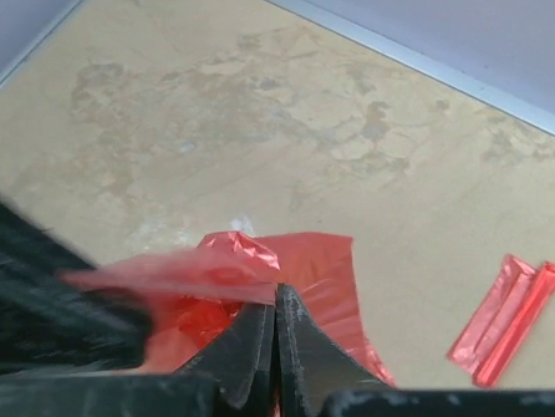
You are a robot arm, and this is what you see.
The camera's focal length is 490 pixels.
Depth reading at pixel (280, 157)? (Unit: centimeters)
50.7 cm
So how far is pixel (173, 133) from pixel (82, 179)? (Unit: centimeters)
10.8 cm
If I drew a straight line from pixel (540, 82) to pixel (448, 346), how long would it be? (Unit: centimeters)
27.7 cm
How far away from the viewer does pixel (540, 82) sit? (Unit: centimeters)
48.5 cm
